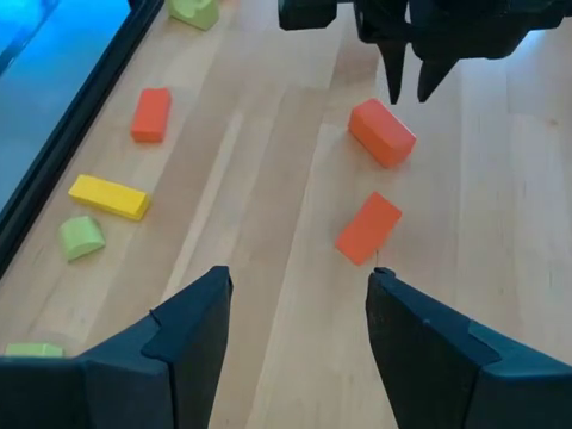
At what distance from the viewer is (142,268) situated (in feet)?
1.074

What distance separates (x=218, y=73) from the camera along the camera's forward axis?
1.463 feet

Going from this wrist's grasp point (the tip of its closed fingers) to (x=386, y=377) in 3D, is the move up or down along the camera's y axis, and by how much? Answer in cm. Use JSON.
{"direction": "down", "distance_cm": 1.7}

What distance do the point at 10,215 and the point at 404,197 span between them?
0.363 meters

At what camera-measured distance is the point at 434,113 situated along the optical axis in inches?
16.49

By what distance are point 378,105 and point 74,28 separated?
1.936 metres

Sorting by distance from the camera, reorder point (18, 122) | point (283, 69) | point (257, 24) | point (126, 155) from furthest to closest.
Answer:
point (18, 122), point (257, 24), point (283, 69), point (126, 155)

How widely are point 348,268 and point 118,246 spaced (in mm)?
204

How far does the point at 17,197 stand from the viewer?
0.342 meters

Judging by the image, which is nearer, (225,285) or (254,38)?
(225,285)

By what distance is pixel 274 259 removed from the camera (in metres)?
0.335

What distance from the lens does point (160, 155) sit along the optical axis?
387mm

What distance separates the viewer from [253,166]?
0.382 m

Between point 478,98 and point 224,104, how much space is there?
275mm

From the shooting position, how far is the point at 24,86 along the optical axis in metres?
1.578

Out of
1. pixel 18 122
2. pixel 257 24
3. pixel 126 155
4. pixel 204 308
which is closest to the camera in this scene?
pixel 204 308

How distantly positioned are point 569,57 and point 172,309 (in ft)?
1.821

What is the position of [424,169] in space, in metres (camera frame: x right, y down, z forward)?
(0.134, -0.043, 0.383)

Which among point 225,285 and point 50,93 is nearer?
point 225,285

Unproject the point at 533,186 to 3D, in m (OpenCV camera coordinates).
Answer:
(0.231, -0.026, 0.375)

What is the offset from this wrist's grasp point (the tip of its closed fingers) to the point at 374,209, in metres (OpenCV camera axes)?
(0.069, -0.025, 0.213)

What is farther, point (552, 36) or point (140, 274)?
point (552, 36)

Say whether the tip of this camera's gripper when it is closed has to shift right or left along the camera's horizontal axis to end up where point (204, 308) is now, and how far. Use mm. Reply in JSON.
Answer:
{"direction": "left", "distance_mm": 20}

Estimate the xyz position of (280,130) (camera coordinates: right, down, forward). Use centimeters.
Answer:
(-0.6, -8.7, 40.5)

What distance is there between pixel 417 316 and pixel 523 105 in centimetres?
43.8

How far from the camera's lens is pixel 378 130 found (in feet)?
1.213

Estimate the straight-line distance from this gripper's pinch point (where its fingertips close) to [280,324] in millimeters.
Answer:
208
